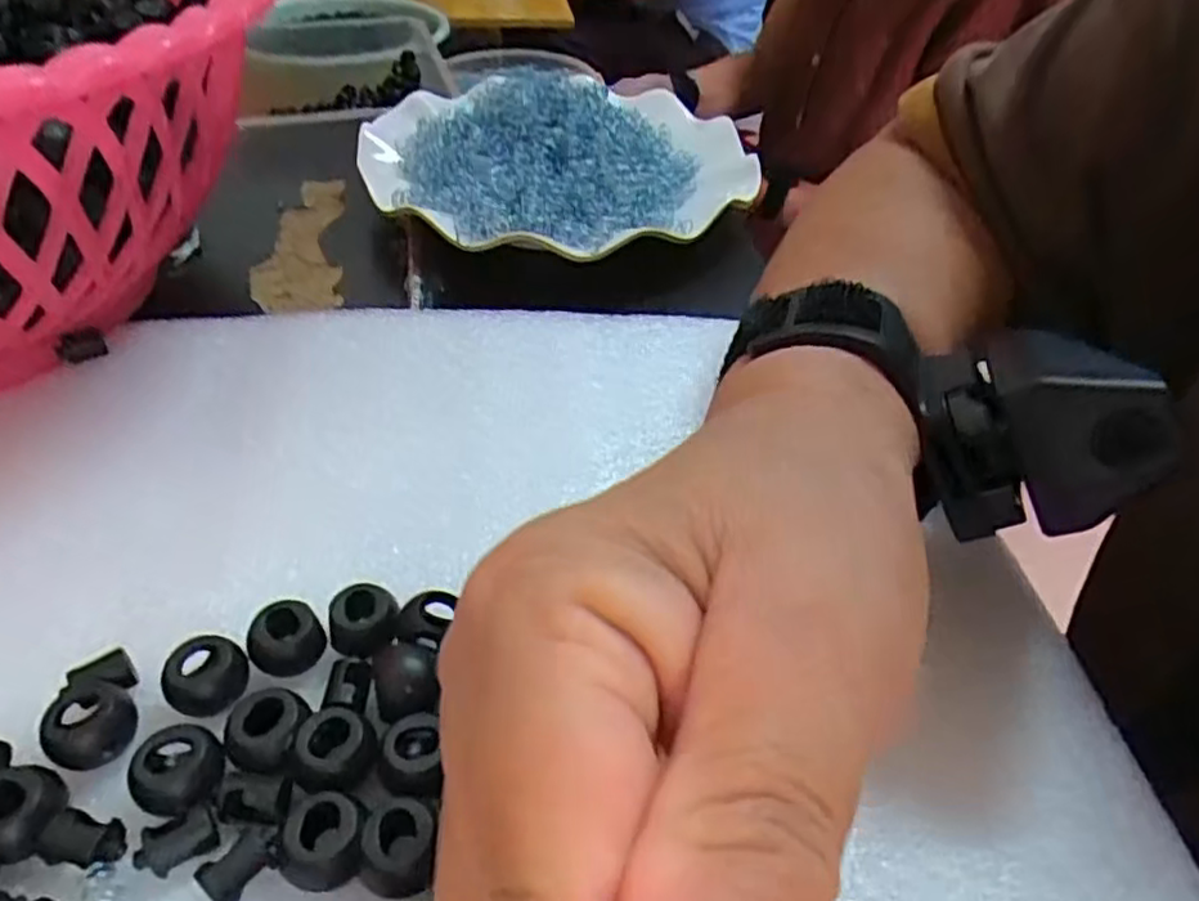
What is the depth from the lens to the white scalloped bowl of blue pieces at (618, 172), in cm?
37.8
